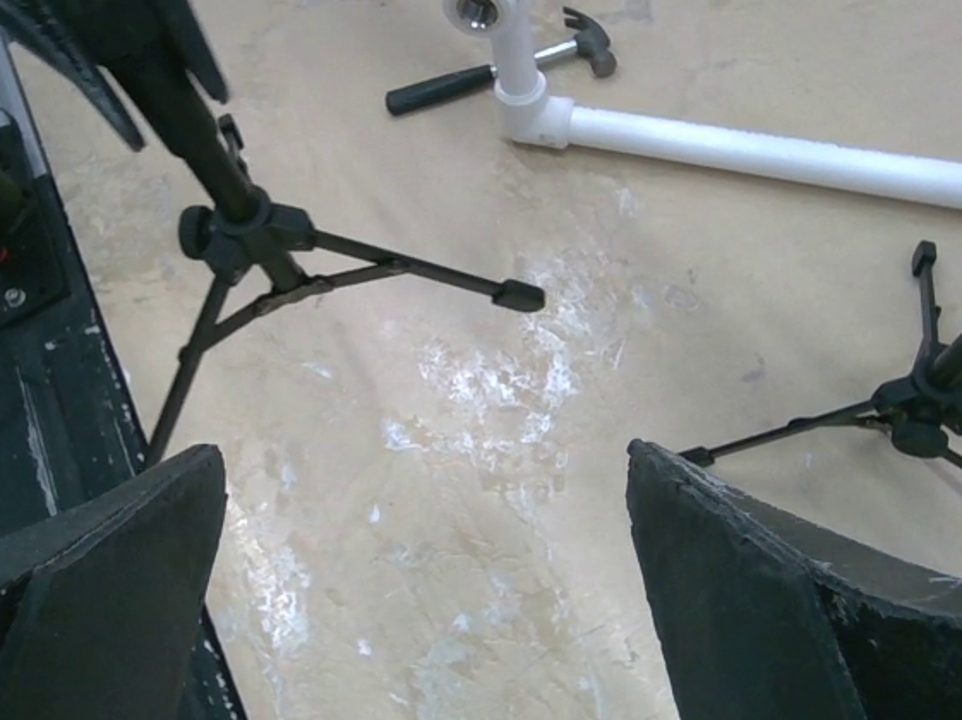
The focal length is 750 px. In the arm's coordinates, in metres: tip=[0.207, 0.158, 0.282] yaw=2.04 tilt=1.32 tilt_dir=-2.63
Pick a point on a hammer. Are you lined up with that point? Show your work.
Hammer: pixel (451, 86)
Spot straight below the gripper: (529, 628)
Gap right in the picture ≈ -0.030 m
Gap up in the picture ≈ 0.372 m
Picture right, in the arm's axes = (cos(yaw), sin(yaw)) = (cos(2.04), sin(2.04)) = (-0.452, 0.892)
Picture up, in the arm's axes = (-sin(yaw), cos(yaw)) = (-0.892, -0.452)
Move = gap right * picture right + gap up * picture up = -0.030 * (-0.452, 0.892) + 0.372 * (-0.892, -0.452) = (-0.318, -0.195) m
New position = tip + move = (0.207, 0.158) + (-0.318, -0.195) = (-0.111, -0.037) m
Length of the move = sqrt((-0.318)^2 + (-0.195)^2) = 0.373 m
Lined up (within 0.02 m)? 0.373 >= 0.02, so no
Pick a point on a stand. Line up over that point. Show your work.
Stand: pixel (919, 405)
Spot straight below the gripper: (529, 628)
Gap right in the picture ≈ 0.188 m
Gap up in the picture ≈ 0.081 m
Picture right, in the arm's axes = (cos(yaw), sin(yaw)) = (cos(2.04), sin(2.04)) = (-0.452, 0.892)
Picture up, in the arm's axes = (-sin(yaw), cos(yaw)) = (-0.892, -0.452)
Move = gap right * picture right + gap up * picture up = 0.188 * (-0.452, 0.892) + 0.081 * (-0.892, -0.452) = (-0.157, 0.131) m
New position = tip + move = (0.207, 0.158) + (-0.157, 0.131) = (0.050, 0.289) m
Length of the move = sqrt((-0.157)^2 + 0.131^2) = 0.204 m
Lined up before the move (within 0.02 m)? 0.204 >= 0.02, so no
